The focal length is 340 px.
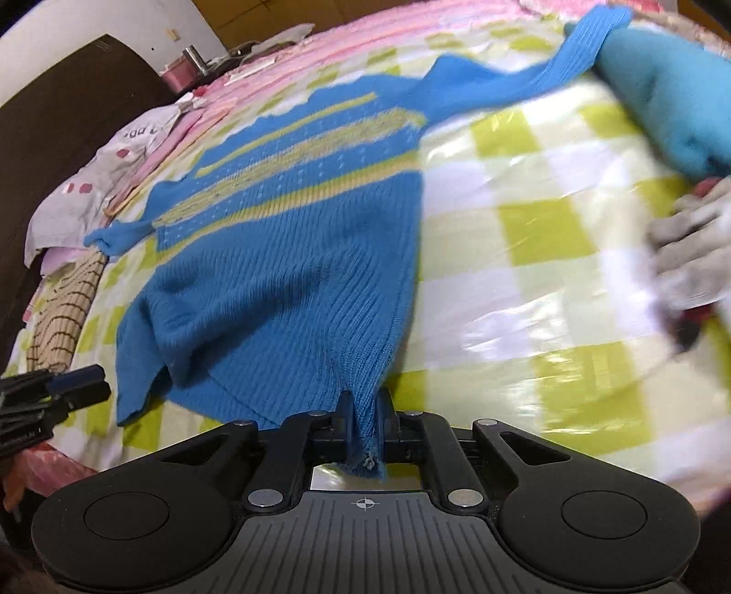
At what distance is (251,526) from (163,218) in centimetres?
45.3

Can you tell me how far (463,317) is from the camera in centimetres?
18.3

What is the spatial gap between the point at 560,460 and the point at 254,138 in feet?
1.624

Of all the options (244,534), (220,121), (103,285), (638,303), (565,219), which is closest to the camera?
(244,534)

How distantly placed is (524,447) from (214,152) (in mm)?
540

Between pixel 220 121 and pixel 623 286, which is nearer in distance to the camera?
pixel 623 286

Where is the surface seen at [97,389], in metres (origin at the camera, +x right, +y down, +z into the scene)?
(-0.232, 0.064, 0.222)

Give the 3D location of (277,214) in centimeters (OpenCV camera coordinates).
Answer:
(-8.0, -9.1, 29.0)

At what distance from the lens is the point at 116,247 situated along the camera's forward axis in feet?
1.488

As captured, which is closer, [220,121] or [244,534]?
[244,534]

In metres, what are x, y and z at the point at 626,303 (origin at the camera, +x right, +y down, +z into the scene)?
(0.143, -0.007, 0.148)

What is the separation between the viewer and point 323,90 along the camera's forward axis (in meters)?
0.417

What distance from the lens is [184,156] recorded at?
1.970 feet

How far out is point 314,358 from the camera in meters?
0.178

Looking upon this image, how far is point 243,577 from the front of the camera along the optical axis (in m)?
0.037

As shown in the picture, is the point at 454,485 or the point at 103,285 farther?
the point at 103,285

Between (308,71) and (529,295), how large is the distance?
28.05 inches

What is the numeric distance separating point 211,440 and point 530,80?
39.2cm

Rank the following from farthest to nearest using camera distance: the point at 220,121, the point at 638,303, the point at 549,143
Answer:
the point at 220,121 > the point at 549,143 > the point at 638,303

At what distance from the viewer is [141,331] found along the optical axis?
0.252 meters

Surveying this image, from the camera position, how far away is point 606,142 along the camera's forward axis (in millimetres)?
205

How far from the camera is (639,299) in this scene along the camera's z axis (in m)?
0.145

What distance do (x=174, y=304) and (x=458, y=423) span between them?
0.230 metres
